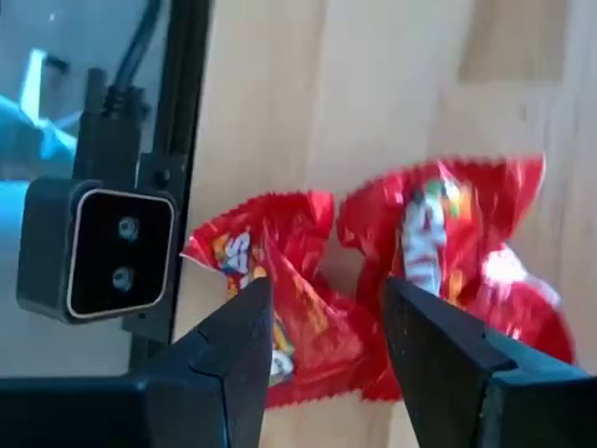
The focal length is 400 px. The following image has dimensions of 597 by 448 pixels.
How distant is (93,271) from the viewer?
13.2cm

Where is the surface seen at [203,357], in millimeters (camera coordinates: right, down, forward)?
(-15, 21, 63)

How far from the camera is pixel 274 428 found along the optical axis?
0.158 metres

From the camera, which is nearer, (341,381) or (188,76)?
(341,381)

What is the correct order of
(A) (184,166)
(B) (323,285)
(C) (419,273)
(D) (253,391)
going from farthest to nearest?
(A) (184,166), (B) (323,285), (C) (419,273), (D) (253,391)

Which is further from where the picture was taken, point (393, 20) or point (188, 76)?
point (188, 76)

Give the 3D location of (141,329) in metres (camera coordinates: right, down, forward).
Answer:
(-0.069, 0.046, 0.176)

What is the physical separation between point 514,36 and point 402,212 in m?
0.070

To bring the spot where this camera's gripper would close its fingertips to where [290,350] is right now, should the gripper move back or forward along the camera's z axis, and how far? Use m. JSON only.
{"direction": "forward", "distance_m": 0.021}

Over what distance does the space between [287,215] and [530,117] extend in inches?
3.33

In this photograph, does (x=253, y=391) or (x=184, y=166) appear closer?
(x=253, y=391)

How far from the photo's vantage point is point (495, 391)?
5.7 cm

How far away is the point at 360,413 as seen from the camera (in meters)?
0.146

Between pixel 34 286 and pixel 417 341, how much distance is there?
119mm

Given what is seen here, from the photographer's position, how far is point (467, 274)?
0.119m

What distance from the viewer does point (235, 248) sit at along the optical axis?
141 mm

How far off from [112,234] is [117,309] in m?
0.027

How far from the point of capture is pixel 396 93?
144mm

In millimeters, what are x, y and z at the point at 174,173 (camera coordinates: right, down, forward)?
(-53, -22, 172)

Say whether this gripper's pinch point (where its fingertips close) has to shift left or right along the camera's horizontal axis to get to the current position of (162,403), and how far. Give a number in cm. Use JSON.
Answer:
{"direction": "left", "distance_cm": 2.3}

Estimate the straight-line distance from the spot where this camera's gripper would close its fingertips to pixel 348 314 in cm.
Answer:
2.2

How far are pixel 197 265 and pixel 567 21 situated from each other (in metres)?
0.158

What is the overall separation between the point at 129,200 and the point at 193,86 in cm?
6.2

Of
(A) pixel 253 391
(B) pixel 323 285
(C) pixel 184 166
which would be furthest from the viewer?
(C) pixel 184 166

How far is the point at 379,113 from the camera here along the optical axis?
14.5 cm

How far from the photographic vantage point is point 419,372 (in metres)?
0.082

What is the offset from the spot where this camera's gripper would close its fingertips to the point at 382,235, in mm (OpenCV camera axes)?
(16, -15, 17)
